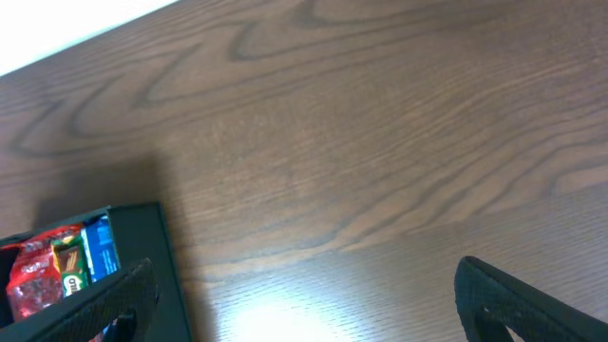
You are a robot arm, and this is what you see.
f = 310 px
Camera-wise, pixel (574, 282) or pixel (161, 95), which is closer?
pixel (574, 282)
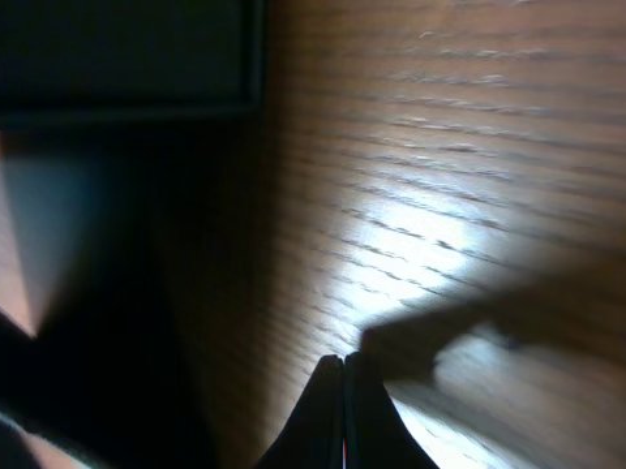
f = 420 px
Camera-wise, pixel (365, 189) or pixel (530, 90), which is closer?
pixel (530, 90)
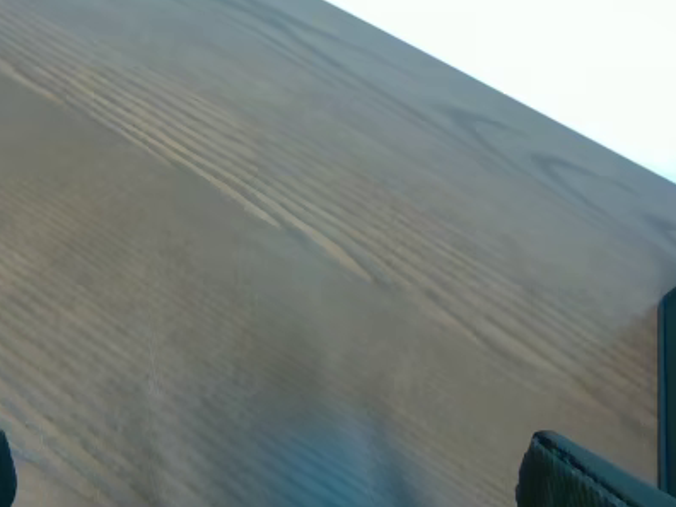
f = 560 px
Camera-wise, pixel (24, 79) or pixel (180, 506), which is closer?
pixel (180, 506)
